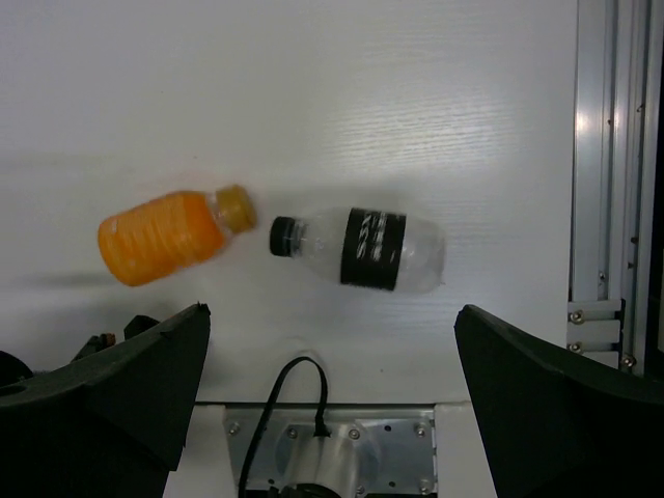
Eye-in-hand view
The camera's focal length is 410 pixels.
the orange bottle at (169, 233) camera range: 31.3 cm
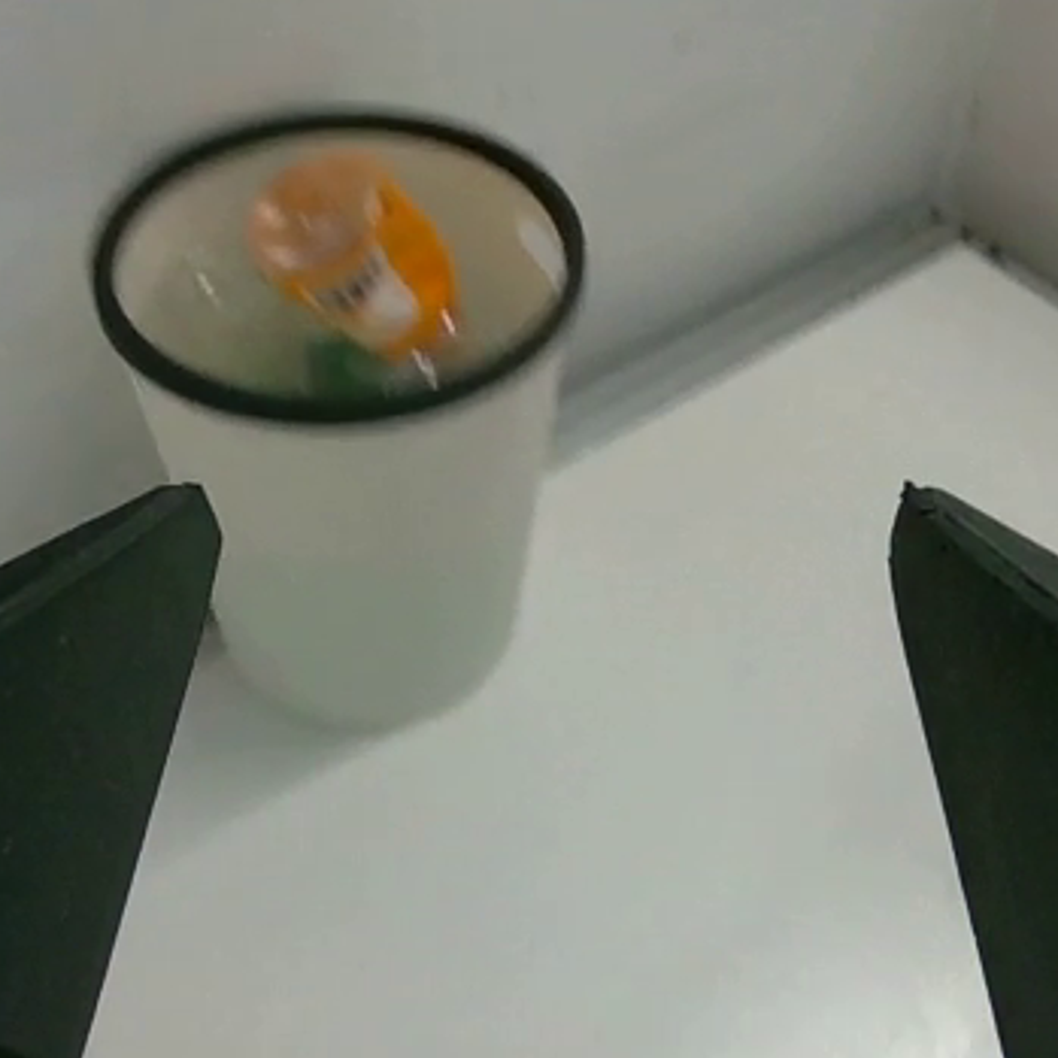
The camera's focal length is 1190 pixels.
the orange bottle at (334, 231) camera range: 46.2 cm
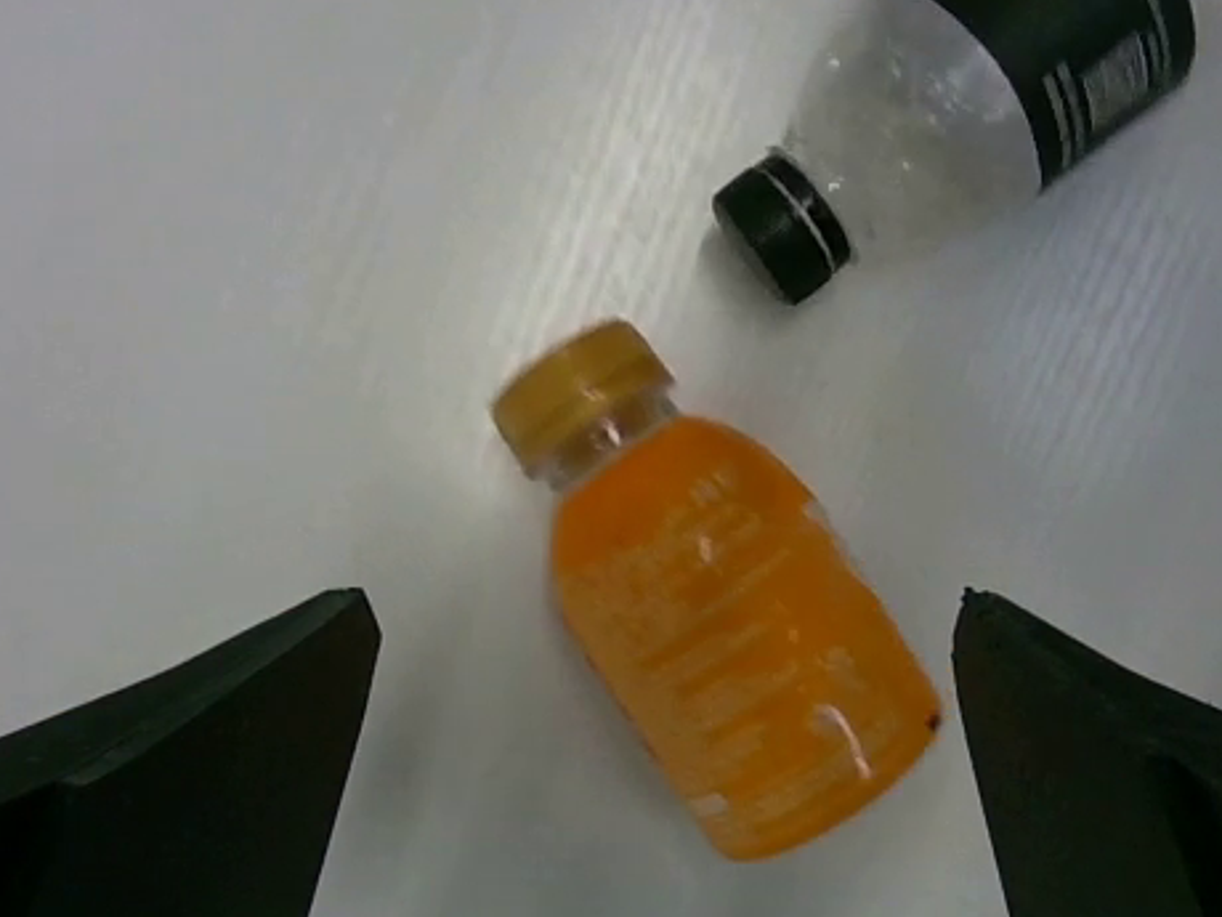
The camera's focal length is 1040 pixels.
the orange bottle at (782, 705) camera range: 21.0 cm
